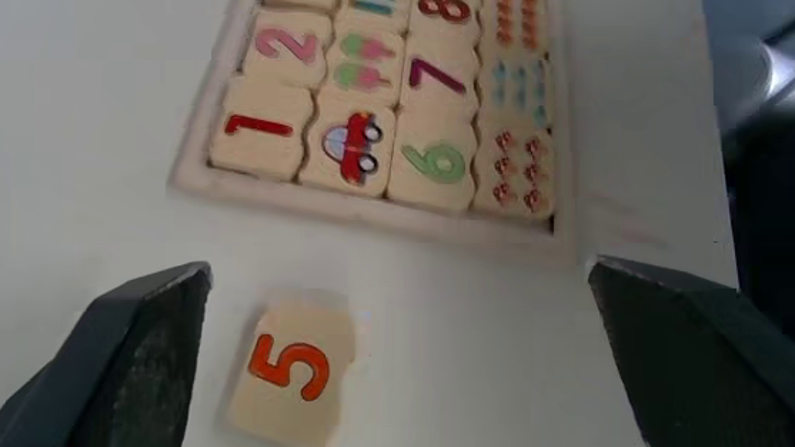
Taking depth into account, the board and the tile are two inches apart.
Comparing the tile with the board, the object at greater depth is the board.
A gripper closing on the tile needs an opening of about one inch.
